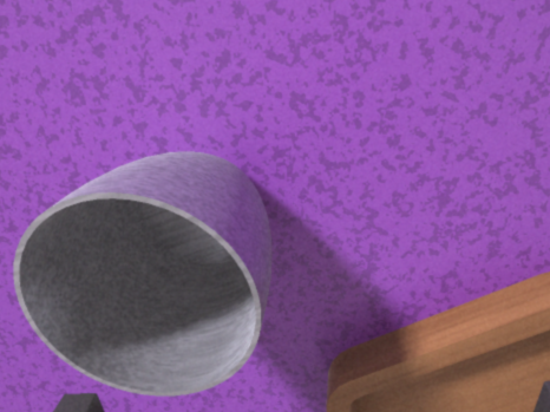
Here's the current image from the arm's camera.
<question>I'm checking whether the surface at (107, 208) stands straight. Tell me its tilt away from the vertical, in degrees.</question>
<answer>13 degrees</answer>
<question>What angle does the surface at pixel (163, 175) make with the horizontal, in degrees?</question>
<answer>87 degrees</answer>
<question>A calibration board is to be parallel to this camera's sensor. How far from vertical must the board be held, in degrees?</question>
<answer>64 degrees</answer>
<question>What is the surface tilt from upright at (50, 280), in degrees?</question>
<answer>2 degrees</answer>
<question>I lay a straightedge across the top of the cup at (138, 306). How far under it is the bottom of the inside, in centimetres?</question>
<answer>4.5 cm</answer>
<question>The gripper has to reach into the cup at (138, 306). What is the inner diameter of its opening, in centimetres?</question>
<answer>4.9 cm</answer>
